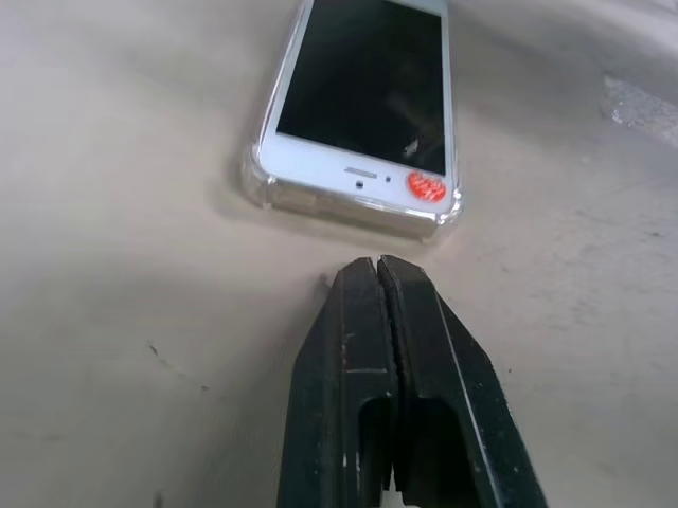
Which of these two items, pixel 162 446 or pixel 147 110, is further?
pixel 147 110

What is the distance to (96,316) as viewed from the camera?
8.6 cm

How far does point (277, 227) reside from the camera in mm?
108

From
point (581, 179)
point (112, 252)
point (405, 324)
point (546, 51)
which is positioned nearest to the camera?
point (405, 324)

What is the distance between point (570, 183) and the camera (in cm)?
14.3

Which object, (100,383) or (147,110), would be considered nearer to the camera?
(100,383)

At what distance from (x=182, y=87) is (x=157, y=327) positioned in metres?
0.077

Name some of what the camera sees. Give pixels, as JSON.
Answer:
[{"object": "thin clear plastic phone case", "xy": [261, 191]}]

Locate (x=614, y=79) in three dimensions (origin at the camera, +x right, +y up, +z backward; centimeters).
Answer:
(13.4, 8.6, -20.1)

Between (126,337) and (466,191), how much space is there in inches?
3.98

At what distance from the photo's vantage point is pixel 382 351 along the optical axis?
0.065 meters

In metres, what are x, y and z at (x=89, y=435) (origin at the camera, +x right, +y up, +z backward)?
(-0.045, -0.033, -0.075)

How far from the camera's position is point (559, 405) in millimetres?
96

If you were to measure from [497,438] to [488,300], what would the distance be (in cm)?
5.9

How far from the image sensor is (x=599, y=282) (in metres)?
0.120

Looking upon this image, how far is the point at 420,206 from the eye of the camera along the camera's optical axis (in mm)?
110

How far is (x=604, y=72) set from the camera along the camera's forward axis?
0.663 feet
